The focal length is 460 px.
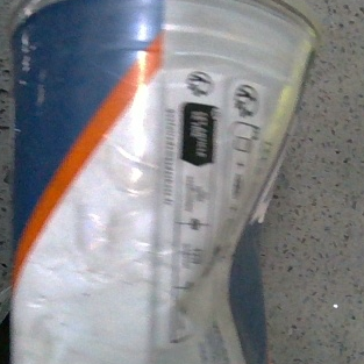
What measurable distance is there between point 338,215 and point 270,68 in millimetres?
139

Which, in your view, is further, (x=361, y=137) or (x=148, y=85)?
(x=361, y=137)

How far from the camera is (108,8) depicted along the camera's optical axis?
0.07 meters

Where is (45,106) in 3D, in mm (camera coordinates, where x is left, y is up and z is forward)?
(22, 12, 74)

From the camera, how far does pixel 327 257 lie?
0.20 m

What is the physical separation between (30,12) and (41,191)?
0.099ft

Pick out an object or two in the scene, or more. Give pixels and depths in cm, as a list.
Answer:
- can (142,214): 7.0 cm

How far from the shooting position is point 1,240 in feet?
0.43

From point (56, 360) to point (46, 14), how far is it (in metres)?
0.05

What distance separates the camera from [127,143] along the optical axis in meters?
0.07

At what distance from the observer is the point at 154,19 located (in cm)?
7.0

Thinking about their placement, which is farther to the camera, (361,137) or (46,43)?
(361,137)

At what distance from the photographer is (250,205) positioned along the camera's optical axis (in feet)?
0.26

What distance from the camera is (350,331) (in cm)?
20.4

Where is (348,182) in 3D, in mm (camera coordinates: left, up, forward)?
(-73, 0, 205)

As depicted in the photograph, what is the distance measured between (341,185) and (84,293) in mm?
159

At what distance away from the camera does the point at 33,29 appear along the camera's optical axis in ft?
0.25
